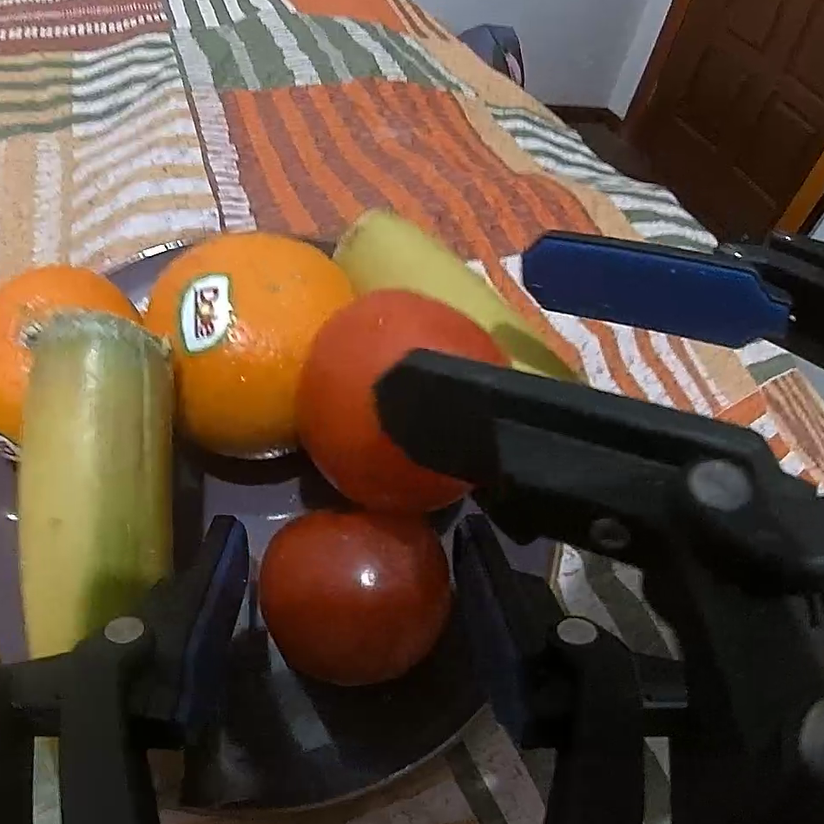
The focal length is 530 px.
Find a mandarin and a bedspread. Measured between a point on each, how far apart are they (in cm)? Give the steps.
Mandarin: pixel (243, 305), depth ≈ 13.0 cm
Bedspread: pixel (93, 117), depth ≈ 27.6 cm
Gap in the image plane ≈ 20.5 cm
Depth gap = 27.6 - 13.0 = 14.6 cm
Straight-line distance = sqrt(gap in the image plane^2 + depth gap^2) = sqrt(20.5^2 + 14.6^2) = 25.2 cm
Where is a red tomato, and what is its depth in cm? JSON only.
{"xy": [353, 587], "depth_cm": 10.7}
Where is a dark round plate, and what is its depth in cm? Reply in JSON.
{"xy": [291, 740], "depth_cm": 11.7}
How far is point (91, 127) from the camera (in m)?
0.272
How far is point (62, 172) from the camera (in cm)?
25.3
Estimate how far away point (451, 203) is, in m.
0.243
